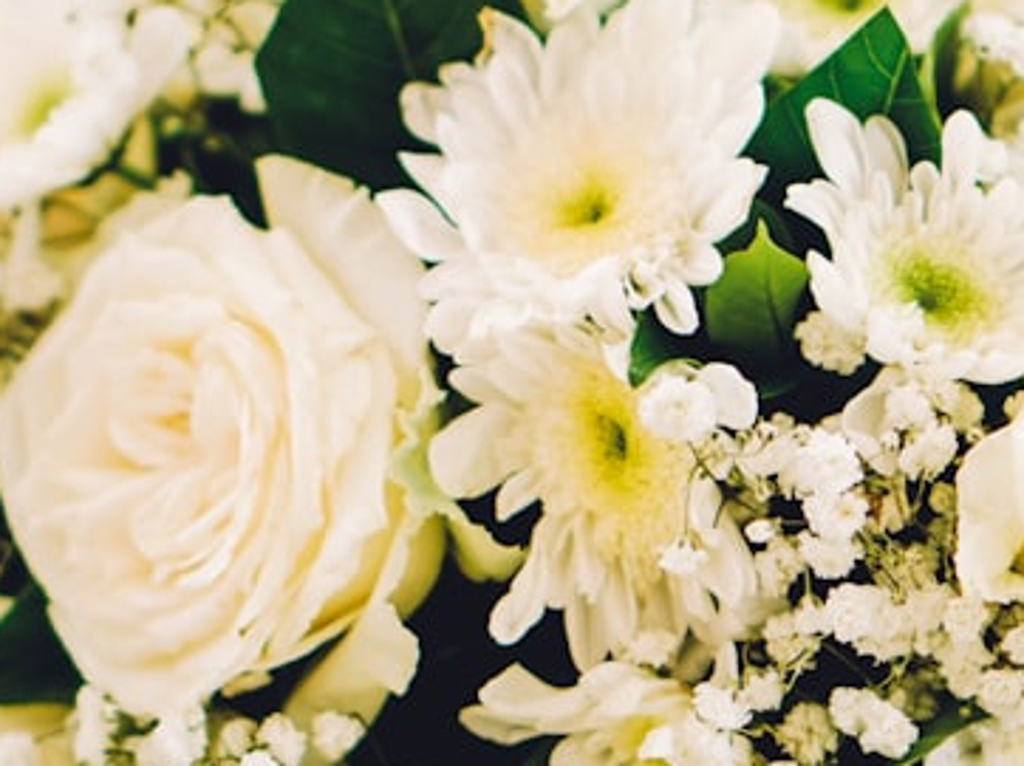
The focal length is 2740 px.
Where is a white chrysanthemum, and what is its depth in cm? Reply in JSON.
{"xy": [586, 165], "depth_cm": 36.2}
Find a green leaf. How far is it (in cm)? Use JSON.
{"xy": [369, 38], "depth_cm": 37.9}
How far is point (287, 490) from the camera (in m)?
0.35
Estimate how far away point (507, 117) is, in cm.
36.3
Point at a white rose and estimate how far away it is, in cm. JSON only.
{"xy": [227, 448], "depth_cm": 36.1}
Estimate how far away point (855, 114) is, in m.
0.36
